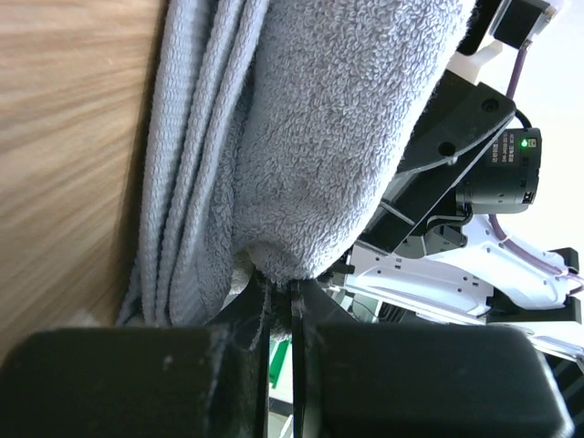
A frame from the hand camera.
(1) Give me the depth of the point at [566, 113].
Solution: 67.8 cm
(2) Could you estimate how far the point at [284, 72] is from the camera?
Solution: 10.0 cm
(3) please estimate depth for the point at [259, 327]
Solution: 7.9 cm
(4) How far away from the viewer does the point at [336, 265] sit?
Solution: 51.6 cm
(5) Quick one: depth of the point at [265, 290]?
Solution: 10.6 cm
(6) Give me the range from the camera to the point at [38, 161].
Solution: 5.7 cm
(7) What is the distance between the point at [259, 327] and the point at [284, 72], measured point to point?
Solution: 6.9 cm
